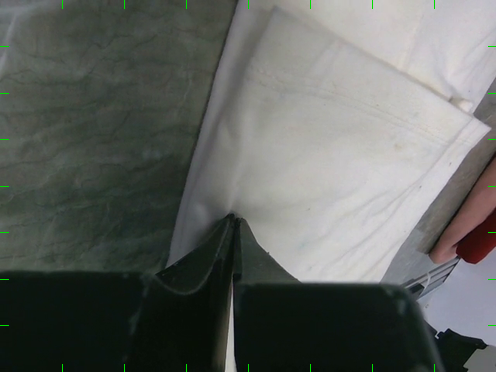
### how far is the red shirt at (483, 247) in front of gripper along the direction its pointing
12.2cm.

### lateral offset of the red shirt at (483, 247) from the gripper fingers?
Right by 32.9cm.

